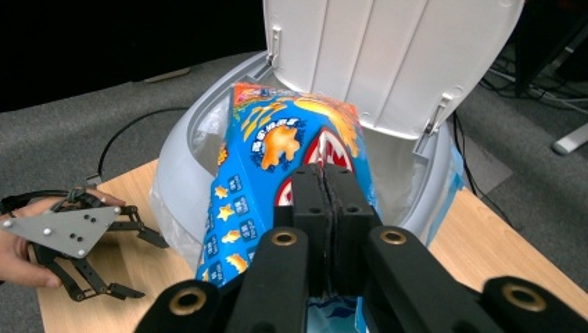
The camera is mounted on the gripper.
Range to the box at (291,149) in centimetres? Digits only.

14.1

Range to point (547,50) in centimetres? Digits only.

130.1

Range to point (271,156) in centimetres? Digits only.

14.2

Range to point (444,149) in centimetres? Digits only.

21.9

